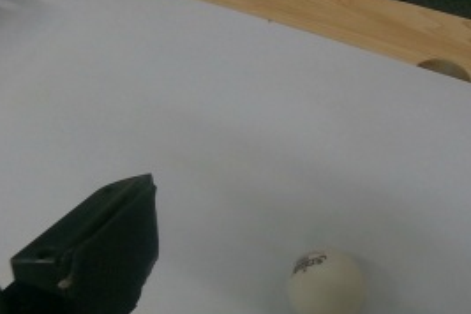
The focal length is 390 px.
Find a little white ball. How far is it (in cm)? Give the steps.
Pixel: (327, 286)
Endpoints: (288, 291), (365, 284)
Apparent size = sqrt((365 - 288)**2 + (291 - 284)**2) = 77 px
Physical size ~ 3.9 cm
Distance from the camera = focal length * physical size / apparent size = 390 * 3.9 / 77 = 19.8 cm
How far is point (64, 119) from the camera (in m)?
0.29
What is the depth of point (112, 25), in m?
0.34
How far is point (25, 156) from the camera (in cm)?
27.4
